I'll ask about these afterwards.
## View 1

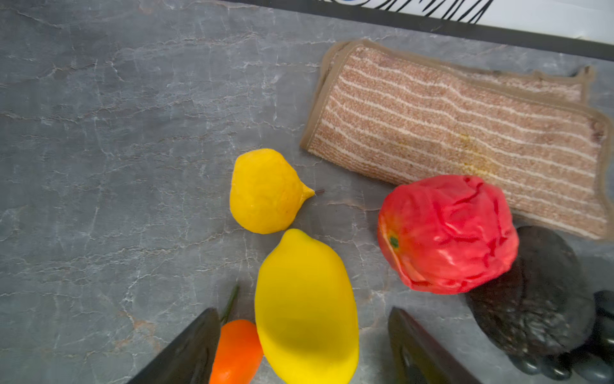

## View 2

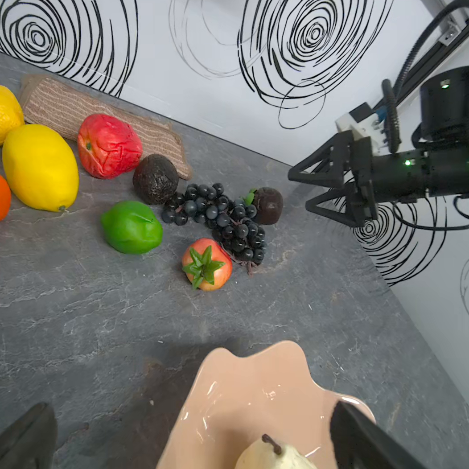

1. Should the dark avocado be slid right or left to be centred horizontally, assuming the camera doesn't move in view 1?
left
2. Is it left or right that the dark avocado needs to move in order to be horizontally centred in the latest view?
right
